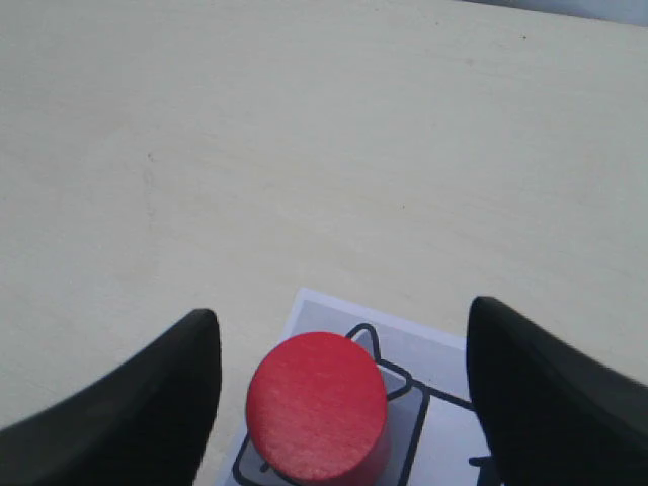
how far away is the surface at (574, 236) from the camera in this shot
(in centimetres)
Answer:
19.3 centimetres.
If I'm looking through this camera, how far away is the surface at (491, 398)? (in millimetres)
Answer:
74 millimetres.
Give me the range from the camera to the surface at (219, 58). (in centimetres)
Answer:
27.5 centimetres.
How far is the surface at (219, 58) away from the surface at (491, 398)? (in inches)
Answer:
9.7 inches.
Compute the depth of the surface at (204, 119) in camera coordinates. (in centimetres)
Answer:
25.0 centimetres.
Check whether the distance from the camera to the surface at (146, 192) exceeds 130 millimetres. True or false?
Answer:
True.
